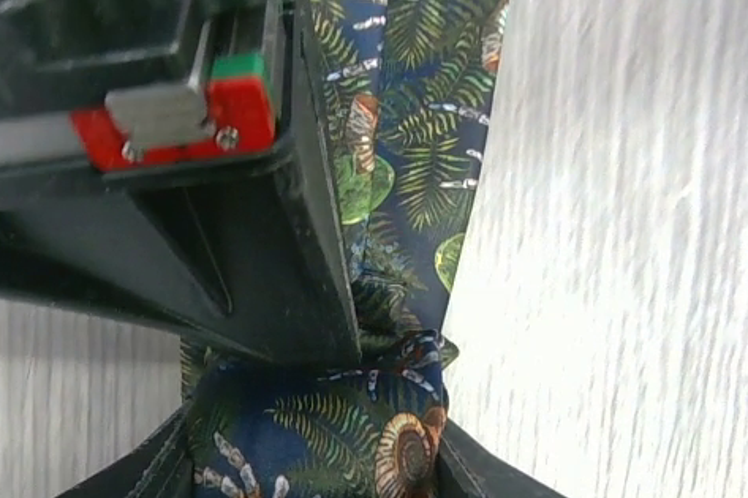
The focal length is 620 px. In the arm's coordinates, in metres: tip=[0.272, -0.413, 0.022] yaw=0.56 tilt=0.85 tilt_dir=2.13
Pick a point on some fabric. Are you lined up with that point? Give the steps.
Fabric: pixel (298, 449)
Where the gripper would land if lowered vertically: (314, 417)
Offset right in the picture ≈ -0.003 m
Offset up in the picture ≈ 0.001 m
Picture right, in the arm's axes = (cos(yaw), sin(yaw)) = (cos(0.56), sin(0.56)) = (0.847, 0.531)
Picture up, in the arm's axes = (-sin(yaw), cos(yaw)) = (-0.531, 0.847)
Move = offset right × picture right + offset up × picture up = -0.003 × (0.847, 0.531) + 0.001 × (-0.531, 0.847) = (-0.003, -0.001) m
New position = tip + move = (0.272, -0.413) + (-0.003, -0.001) = (0.269, -0.414) m
Distance to move = √((-0.003)² + (-0.001)²) = 0.003 m
Lined up (within 0.02 m)? 0.003 < 0.02, so yes
